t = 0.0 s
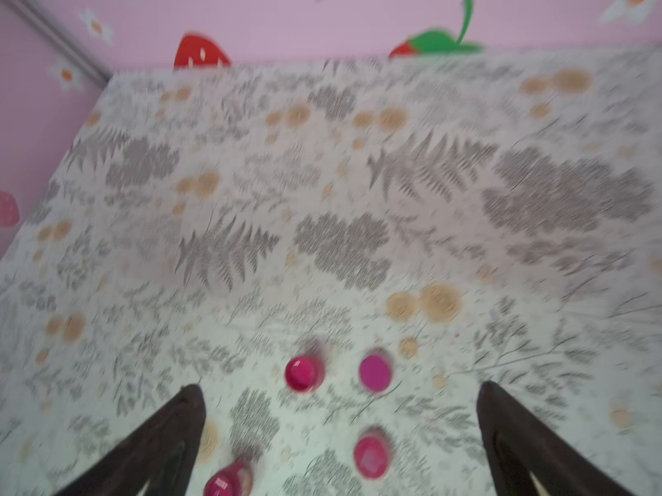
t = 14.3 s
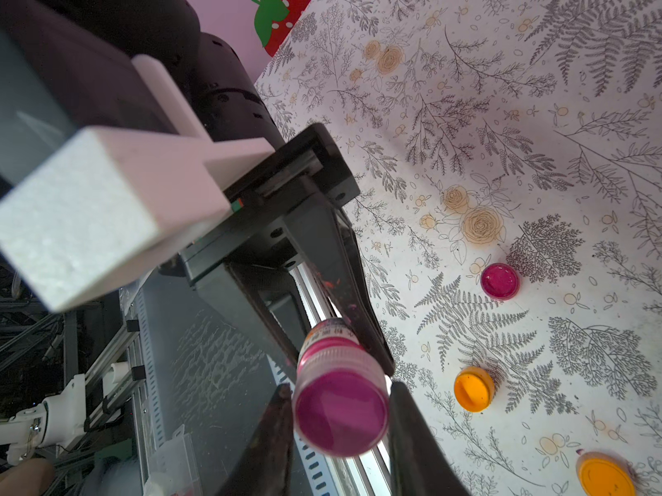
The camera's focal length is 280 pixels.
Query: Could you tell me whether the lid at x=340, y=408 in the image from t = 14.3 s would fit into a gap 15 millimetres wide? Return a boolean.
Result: False
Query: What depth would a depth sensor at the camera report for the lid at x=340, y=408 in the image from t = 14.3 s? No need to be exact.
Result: The lid at x=340, y=408 in the image from t = 14.3 s sits about 84 millimetres away.
